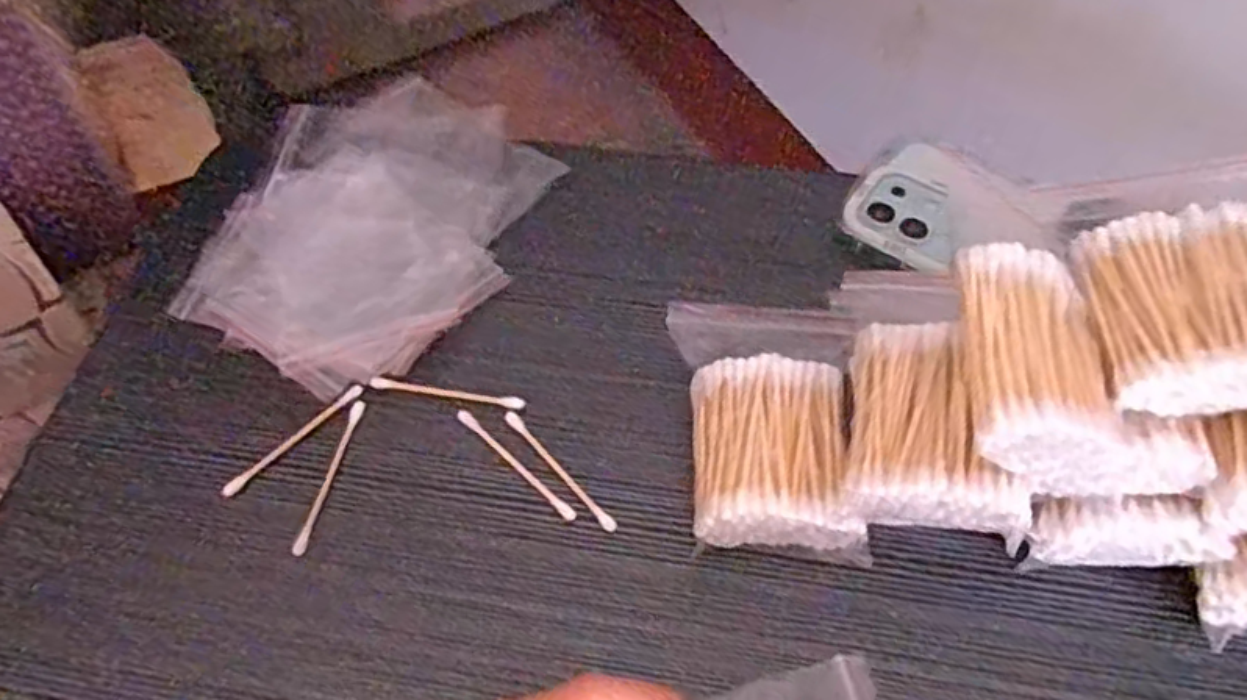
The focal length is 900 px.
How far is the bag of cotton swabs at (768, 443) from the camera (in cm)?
36.3
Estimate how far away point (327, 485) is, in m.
0.375
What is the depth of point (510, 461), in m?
0.375
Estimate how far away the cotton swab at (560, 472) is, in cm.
37.4
